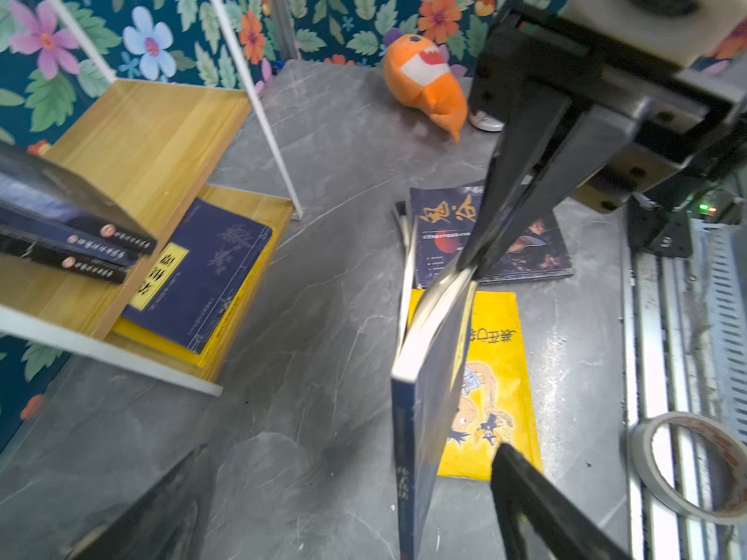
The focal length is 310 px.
<question>Left or right of the gripper: the labelled navy book at x=63, y=205?</question>
<answer>Left.</answer>
<question>camera image wise should i go up or down to be aiming at the labelled navy book at x=63, y=205</question>
<answer>Up.</answer>
<question>Give me the range from the camera to the yellow book at x=496, y=413.</question>
<answer>~14.0 inches.</answer>
<question>How far is the pale yellow label at x=172, y=255 displaced sideways from the gripper fingers?</question>
<answer>9.6 inches to the left.</answer>
<question>What is the forward (approach-axis) distance from the jaw tips to the pale yellow label at x=172, y=255?</question>
<answer>~13.4 inches.</answer>
<question>Suppose you drive the end effector forward by 3 inches. Would you still come up short of the labelled navy book at x=63, y=205? Return a boolean.</question>
<answer>True</answer>
